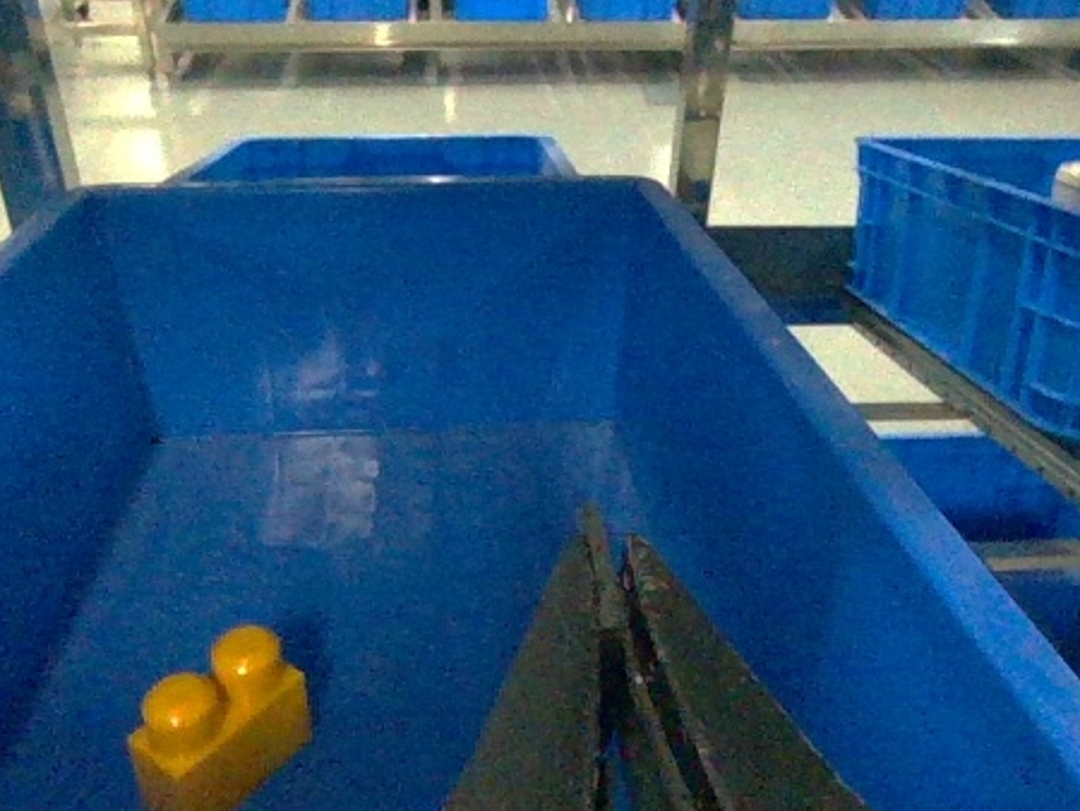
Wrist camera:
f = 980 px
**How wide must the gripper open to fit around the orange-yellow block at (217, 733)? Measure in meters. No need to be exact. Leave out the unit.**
0.07

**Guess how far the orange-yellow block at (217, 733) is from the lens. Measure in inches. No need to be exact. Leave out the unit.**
14

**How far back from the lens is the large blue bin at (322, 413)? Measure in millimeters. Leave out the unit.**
639

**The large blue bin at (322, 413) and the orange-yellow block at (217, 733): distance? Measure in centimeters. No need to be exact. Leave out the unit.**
29

